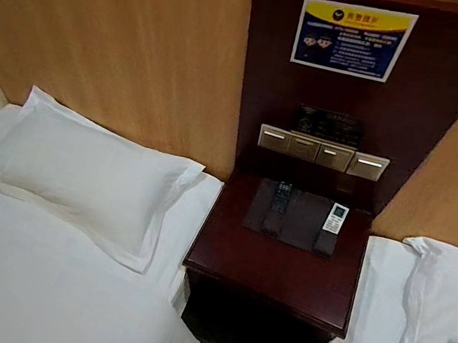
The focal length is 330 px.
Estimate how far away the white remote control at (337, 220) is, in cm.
101.3
